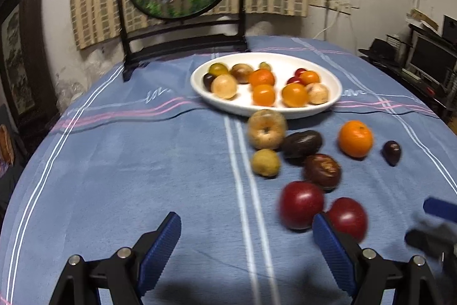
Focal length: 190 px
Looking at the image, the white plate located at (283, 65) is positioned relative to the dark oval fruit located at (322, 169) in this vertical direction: up.
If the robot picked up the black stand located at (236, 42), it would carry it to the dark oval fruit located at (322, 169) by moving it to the right in the frame.
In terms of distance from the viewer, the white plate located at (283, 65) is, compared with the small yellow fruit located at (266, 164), farther.
